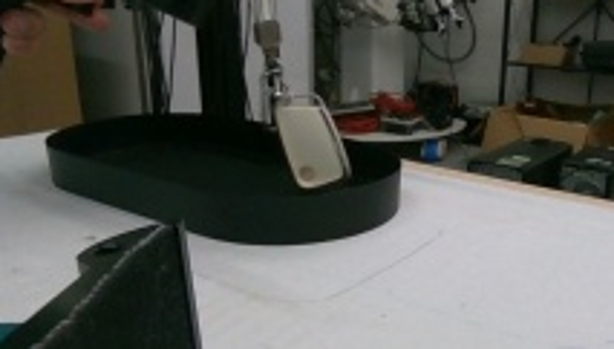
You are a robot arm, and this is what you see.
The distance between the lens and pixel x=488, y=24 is 3.45m.
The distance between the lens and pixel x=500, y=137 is 2.71m.
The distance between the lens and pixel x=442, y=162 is 3.15m.
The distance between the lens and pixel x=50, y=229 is 0.41m.
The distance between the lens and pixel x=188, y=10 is 0.42m.
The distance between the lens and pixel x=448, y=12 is 3.20m.
